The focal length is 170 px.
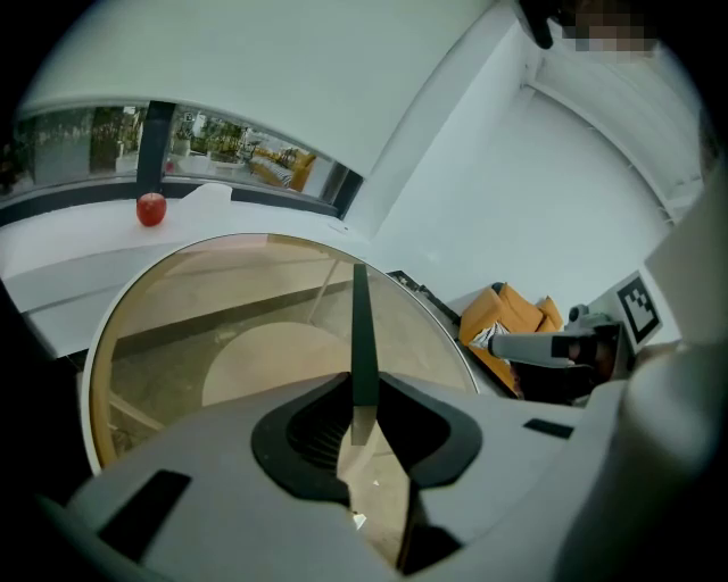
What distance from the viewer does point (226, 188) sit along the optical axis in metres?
0.33

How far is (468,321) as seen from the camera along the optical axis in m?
1.20

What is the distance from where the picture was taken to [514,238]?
120.3 cm

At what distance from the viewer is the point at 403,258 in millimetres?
1512

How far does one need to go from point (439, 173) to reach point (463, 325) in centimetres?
110.1

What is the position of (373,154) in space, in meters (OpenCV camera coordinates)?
(0.045, -0.663, 0.701)

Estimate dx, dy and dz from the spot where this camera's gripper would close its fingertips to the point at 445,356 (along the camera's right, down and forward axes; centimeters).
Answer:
(17.8, 9.8, 24.9)

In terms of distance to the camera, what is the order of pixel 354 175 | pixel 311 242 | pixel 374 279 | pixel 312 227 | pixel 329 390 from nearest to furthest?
pixel 329 390, pixel 311 242, pixel 374 279, pixel 312 227, pixel 354 175

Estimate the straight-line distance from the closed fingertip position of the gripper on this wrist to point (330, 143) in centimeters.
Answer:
74.4

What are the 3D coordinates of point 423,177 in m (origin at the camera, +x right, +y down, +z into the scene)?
(0.324, -0.616, 0.809)

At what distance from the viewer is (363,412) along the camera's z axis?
0.09m

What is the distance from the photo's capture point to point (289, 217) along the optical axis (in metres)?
0.63

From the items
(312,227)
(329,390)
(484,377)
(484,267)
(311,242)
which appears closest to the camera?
(329,390)

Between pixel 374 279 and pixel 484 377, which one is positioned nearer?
pixel 374 279

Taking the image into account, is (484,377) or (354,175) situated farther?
(484,377)

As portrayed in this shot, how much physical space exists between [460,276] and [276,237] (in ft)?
5.34

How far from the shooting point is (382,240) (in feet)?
3.27

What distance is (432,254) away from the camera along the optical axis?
5.283 ft

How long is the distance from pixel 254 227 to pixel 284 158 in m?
2.42

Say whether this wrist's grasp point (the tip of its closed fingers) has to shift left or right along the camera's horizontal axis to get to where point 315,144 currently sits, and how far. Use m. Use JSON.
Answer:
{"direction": "left", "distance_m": 0.180}

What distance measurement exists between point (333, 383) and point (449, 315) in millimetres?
1808

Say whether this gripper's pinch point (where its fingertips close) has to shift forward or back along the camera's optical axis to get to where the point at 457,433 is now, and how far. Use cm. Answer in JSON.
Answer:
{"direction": "back", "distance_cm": 6.6}

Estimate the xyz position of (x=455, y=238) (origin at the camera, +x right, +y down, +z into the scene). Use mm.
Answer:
(860, -496, 1468)

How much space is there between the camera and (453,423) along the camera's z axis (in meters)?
0.05

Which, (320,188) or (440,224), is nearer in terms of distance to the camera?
(320,188)

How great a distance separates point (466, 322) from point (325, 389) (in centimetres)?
139.1

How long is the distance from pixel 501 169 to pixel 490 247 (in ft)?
2.40
